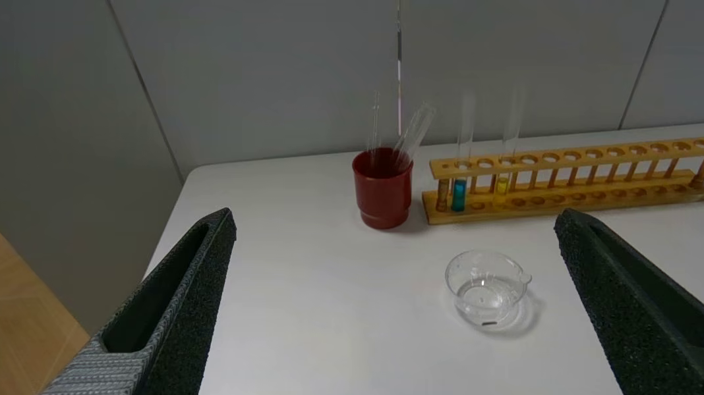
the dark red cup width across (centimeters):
7
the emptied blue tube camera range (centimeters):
59
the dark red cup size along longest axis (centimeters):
11
